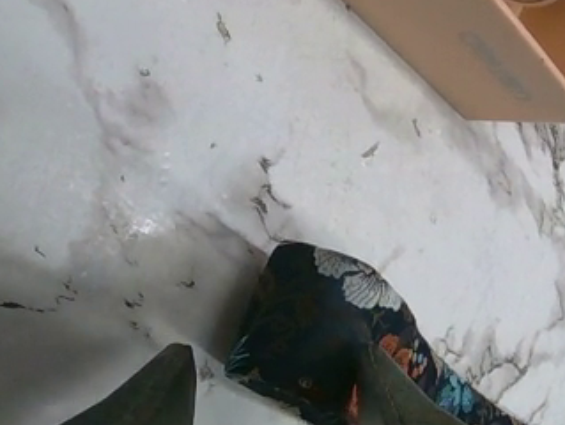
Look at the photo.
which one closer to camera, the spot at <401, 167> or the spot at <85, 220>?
The spot at <85, 220> is nearer.

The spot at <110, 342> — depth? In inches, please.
6.0 in or so.

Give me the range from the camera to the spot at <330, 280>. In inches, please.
I'd say 6.2 in.

